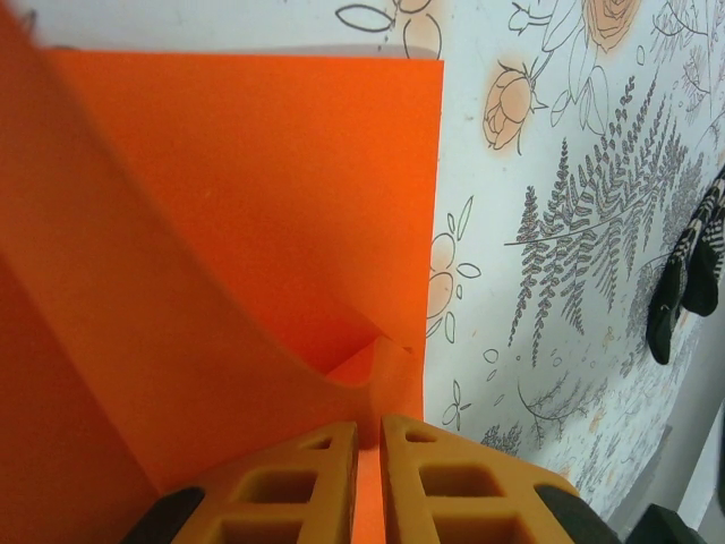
Relative to the camera, the point at (620, 202) sits at a depth of 168 millimetres.
The Euclidean distance from the point at (298, 195) to the point at (182, 370) measures 31 millimetres.
In terms of distance to the camera, between the point at (67, 295) and the point at (375, 247) the larger belongs to the point at (375, 247).
The point at (658, 415) lies at roughly 449 millimetres from the camera.
Measured in 3D, the distance from the point at (658, 415) to the point at (67, 295) is 543 millimetres.
The image puts the point at (135, 502) at a depth of 64 millimetres.
The point at (182, 370) appears at a camera distance of 64 millimetres.
Seen from the camera, the point at (298, 195) lies at a depth of 68 millimetres.
